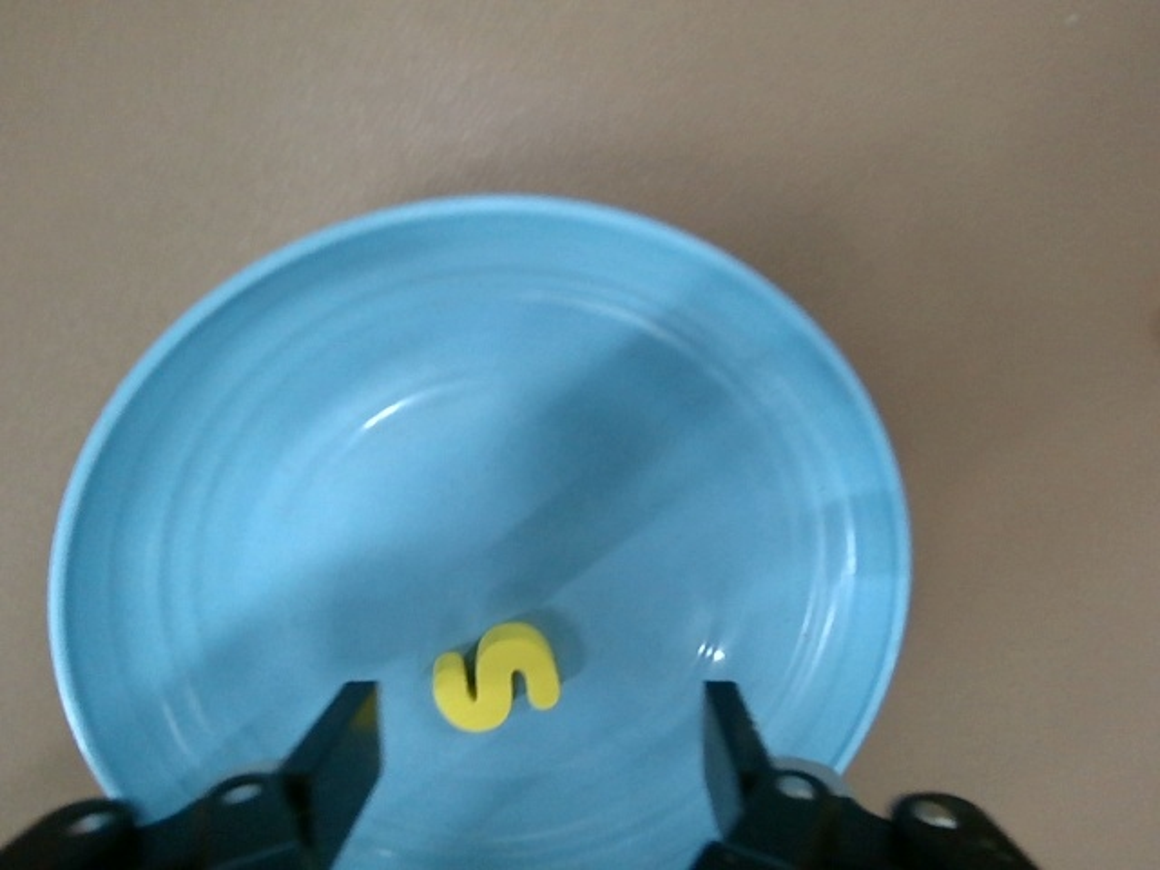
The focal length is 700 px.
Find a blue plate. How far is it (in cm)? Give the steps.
Pixel: (457, 417)
Opposite edges: (57, 532), (907, 532)
Span in pixels = 907 - 57 = 850 px
Physical span: about 19.0 cm
Depth = focal length * physical span / span in pixels = 700 * 19.0 / 850 = 15.6 cm
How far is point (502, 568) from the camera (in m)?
0.18
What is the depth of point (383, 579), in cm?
17.6
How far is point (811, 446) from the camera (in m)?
0.17
